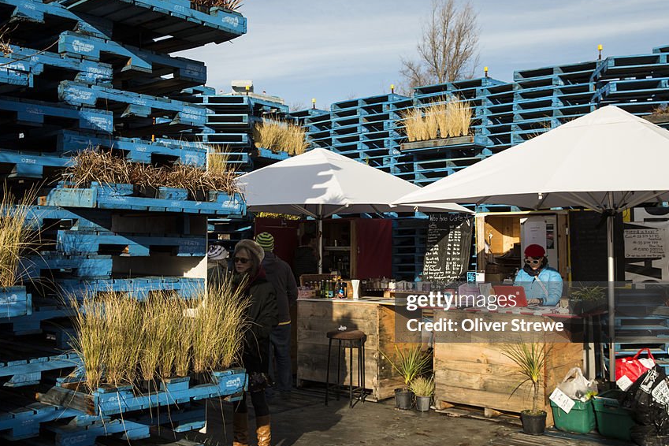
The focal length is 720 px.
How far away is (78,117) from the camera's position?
16.2 feet

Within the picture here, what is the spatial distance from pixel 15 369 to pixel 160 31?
2745 mm

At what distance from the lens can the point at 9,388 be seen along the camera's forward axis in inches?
181

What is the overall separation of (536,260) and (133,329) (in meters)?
5.40

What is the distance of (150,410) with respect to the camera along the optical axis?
4.65 meters

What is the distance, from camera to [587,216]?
10717 millimetres

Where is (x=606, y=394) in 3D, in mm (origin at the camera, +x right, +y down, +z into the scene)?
(2734, 1725, 7301)

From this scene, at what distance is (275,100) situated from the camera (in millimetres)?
19837

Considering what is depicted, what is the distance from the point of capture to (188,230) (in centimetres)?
554

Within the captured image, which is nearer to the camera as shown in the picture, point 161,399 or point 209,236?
point 161,399

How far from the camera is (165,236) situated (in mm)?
5344

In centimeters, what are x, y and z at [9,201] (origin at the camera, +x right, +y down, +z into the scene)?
(-205, -14, 448)

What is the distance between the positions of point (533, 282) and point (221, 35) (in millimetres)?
4710

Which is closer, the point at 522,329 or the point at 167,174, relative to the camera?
the point at 167,174

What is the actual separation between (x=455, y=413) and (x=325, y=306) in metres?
2.10

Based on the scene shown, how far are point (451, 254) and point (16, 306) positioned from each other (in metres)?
9.01

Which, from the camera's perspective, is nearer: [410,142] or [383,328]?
[383,328]

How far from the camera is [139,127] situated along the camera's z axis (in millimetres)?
6010

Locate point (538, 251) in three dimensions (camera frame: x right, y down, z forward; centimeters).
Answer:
(239, 34, 848)

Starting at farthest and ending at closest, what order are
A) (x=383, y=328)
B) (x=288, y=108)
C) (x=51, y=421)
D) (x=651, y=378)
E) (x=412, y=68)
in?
(x=412, y=68), (x=288, y=108), (x=383, y=328), (x=651, y=378), (x=51, y=421)

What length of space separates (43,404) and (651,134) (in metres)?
6.03

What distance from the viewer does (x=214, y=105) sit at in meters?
13.7

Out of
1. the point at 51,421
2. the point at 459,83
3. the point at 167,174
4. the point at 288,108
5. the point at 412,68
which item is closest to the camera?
the point at 51,421
